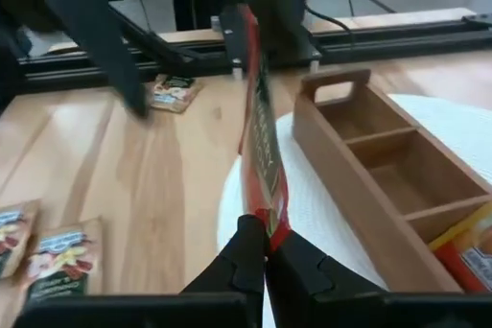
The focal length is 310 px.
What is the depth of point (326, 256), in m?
0.074
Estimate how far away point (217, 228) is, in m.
0.250
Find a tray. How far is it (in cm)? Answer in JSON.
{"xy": [402, 186], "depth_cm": 25.9}
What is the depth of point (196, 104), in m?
0.385
